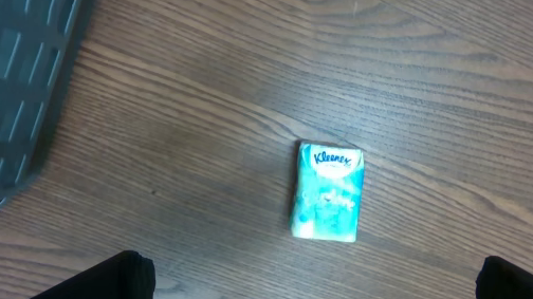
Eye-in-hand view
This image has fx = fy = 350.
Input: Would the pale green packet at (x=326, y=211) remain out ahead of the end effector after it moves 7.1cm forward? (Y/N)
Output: Y.
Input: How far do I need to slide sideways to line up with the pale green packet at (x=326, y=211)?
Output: 1.1cm right.
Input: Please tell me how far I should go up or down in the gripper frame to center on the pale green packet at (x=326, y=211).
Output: 8.9cm down.
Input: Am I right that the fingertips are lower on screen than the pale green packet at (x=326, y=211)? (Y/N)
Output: Y.
